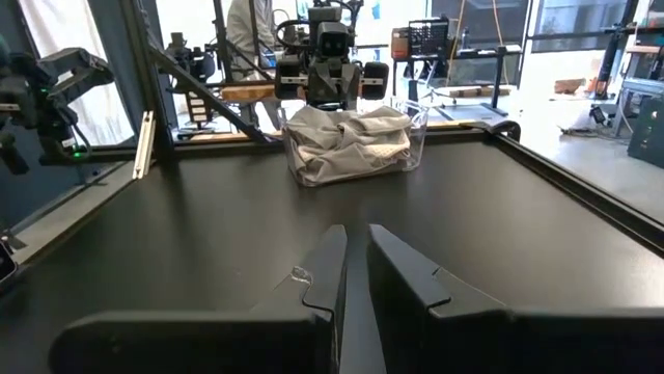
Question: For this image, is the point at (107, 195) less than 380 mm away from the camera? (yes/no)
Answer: no

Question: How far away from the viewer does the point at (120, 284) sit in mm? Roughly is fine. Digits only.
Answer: 362

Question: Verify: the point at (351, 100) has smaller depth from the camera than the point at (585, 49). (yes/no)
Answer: yes

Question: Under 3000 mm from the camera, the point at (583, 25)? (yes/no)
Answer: no

